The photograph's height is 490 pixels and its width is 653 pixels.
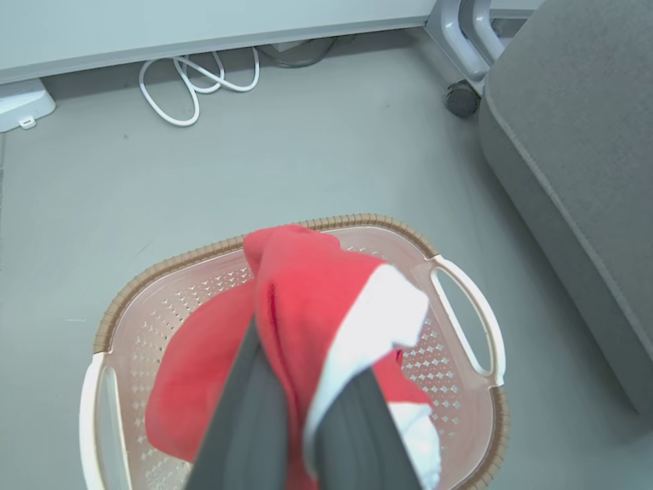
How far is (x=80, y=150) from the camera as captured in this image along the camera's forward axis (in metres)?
0.441

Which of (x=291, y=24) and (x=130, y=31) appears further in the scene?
(x=291, y=24)

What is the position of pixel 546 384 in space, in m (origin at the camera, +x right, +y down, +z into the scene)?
(0.285, 0.181, 0.444)

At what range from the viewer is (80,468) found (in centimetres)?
31.1

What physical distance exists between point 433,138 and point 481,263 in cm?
22.8

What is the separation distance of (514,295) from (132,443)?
0.485 metres

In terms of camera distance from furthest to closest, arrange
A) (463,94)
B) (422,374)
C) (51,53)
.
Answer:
1. (463,94)
2. (51,53)
3. (422,374)

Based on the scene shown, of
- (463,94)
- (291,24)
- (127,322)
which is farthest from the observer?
(463,94)

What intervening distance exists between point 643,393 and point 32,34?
825 millimetres

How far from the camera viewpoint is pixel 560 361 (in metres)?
0.460

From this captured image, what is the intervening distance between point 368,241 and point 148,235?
0.284 meters

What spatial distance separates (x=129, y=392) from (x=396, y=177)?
1.447 ft

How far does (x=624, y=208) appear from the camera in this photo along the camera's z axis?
0.339m

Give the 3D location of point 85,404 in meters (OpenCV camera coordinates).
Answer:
(-0.150, 0.100, 0.197)

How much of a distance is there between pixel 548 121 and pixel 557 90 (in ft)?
0.110

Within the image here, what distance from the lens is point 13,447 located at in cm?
30.5

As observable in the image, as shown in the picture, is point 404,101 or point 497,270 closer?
point 497,270

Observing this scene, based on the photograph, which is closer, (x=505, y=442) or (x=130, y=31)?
(x=505, y=442)

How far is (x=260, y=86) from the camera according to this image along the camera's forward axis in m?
0.550

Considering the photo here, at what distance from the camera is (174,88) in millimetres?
512

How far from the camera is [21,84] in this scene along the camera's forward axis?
1.377 ft

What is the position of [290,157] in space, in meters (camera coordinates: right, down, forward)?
(-0.055, -0.134, 0.504)

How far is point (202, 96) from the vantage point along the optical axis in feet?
1.694
